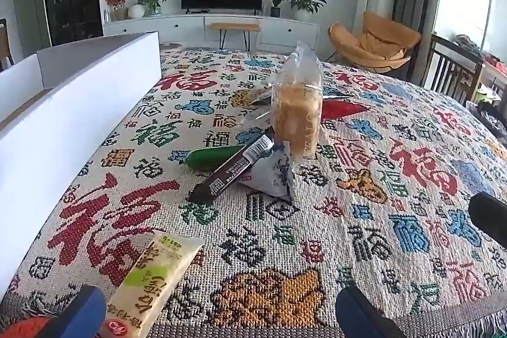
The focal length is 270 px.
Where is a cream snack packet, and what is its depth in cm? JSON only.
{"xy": [151, 288], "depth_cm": 17.5}
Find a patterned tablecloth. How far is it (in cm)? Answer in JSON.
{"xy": [370, 215], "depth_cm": 24.4}
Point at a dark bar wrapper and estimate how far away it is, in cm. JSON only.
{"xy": [238, 167], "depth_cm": 24.6}
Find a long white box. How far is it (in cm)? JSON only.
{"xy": [39, 171], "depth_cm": 21.3}
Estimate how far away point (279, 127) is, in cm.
27.1
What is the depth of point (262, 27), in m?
2.339
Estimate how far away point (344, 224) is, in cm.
23.4
